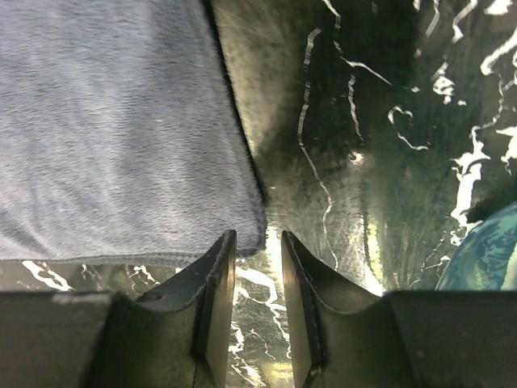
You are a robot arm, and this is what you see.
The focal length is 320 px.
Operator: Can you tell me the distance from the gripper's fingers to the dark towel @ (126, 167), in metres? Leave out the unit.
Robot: 0.076
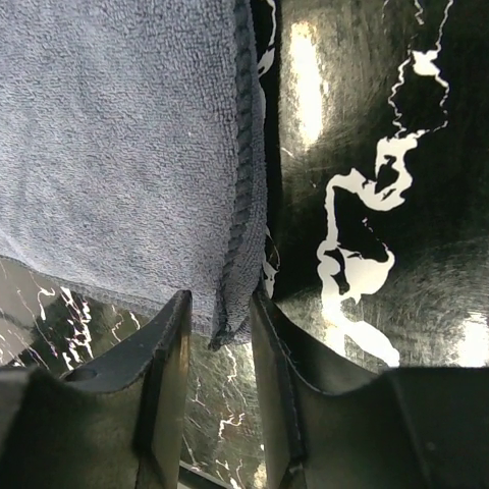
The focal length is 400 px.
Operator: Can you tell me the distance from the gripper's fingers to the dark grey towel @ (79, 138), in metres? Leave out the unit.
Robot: 0.080
